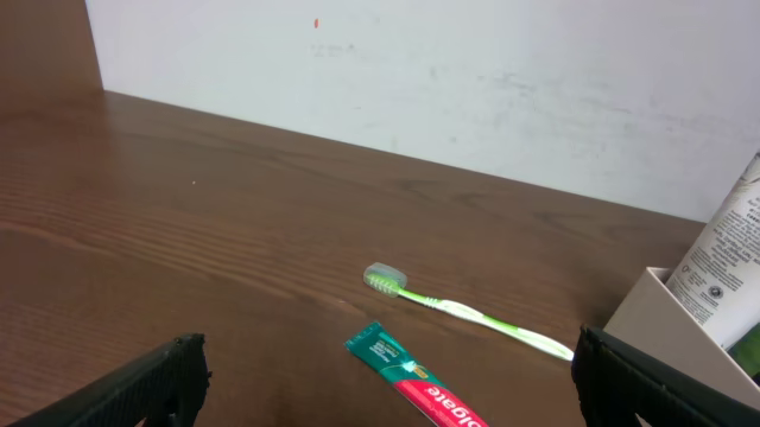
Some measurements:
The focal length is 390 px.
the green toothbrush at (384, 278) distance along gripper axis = 0.22 metres
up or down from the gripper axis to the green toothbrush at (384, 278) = down
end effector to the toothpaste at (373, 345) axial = 0.15 metres
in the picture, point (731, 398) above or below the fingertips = below
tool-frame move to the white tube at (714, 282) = 0.21 metres to the right, 0.07 metres down and 0.13 metres forward
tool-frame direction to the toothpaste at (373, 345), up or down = down
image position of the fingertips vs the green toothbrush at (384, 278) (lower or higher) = lower
